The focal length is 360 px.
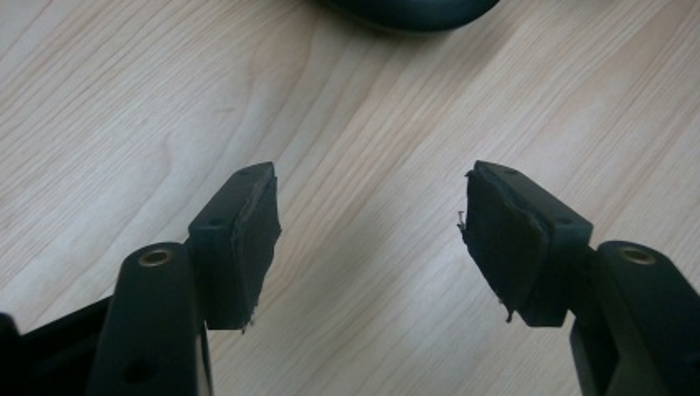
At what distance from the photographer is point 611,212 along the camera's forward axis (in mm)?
165

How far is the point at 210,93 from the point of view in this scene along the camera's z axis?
16.1cm

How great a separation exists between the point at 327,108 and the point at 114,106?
0.309ft

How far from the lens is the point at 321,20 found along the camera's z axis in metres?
0.169

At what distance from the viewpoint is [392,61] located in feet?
0.552

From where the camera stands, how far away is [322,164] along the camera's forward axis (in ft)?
0.524

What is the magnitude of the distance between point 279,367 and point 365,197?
8.0 cm

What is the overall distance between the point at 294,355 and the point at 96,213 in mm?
103

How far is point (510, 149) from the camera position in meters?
0.166

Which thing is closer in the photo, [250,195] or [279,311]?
[250,195]

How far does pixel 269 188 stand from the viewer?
3.93 inches

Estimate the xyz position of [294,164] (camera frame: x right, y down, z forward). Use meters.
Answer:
(-0.025, -0.015, 0.159)

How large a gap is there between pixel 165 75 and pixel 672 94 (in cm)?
24.2

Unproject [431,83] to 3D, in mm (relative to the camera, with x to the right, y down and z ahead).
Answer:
(38, -54, 168)

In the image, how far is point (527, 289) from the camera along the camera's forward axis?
79mm

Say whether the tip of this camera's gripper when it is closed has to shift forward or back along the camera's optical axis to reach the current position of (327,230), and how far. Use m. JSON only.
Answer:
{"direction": "forward", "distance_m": 0.049}

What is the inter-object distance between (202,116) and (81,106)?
0.172 feet

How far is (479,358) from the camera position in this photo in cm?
15.3

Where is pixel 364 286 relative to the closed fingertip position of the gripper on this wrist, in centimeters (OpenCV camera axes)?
(0.1, 4.2, 4.7)

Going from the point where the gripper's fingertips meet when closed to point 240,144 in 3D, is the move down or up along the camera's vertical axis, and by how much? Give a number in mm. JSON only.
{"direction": "up", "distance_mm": 19}

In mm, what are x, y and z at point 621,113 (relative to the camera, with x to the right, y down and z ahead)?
(132, -41, 172)

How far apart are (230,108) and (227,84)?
1.1 centimetres

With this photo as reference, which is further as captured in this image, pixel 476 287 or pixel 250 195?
pixel 476 287

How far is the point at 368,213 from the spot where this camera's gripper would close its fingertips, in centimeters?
5.2
